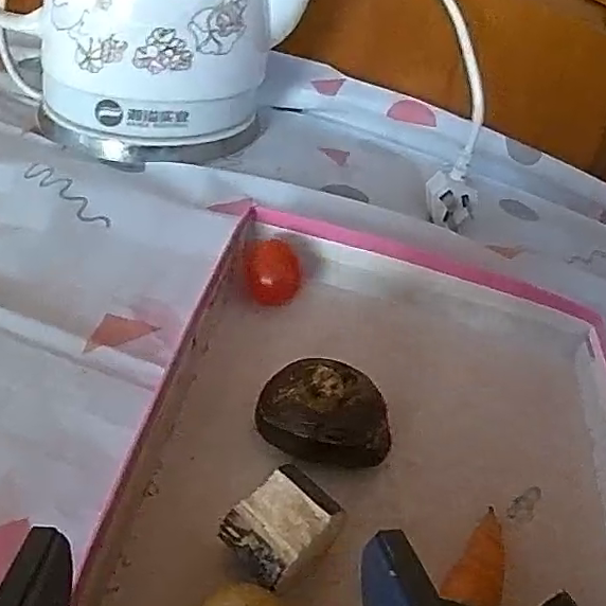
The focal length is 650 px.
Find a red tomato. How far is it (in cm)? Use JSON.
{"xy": [274, 268], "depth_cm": 27.4}
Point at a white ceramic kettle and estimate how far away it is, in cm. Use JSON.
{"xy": [163, 10], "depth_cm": 31.9}
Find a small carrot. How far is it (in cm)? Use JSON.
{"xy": [475, 580], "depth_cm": 18.4}
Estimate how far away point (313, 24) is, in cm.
45.6
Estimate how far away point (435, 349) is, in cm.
28.6
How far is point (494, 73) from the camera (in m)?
0.43
